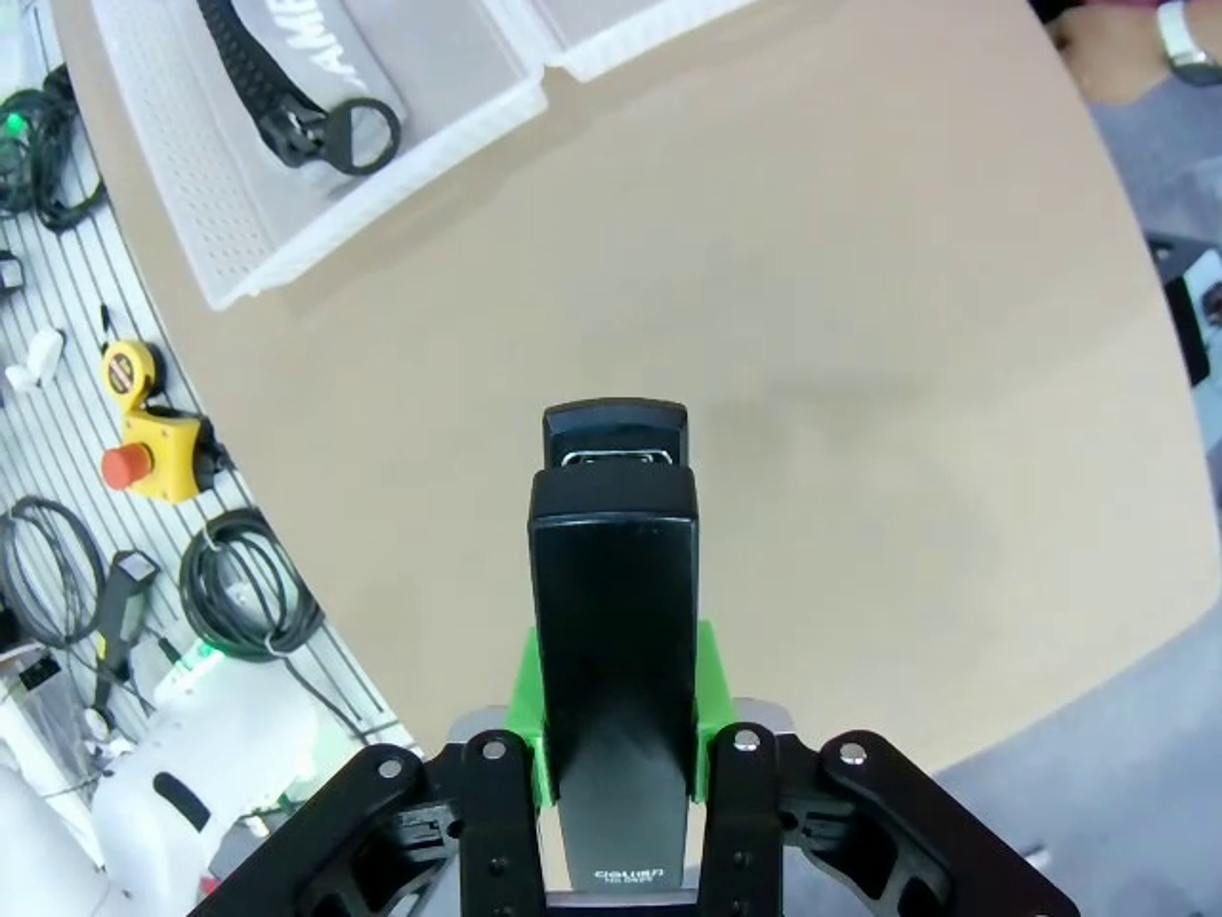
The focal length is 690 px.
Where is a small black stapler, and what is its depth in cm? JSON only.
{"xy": [611, 633], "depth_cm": 10.8}
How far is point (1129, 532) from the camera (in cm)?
36.9
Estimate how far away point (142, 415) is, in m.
0.525
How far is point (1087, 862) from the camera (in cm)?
145.1
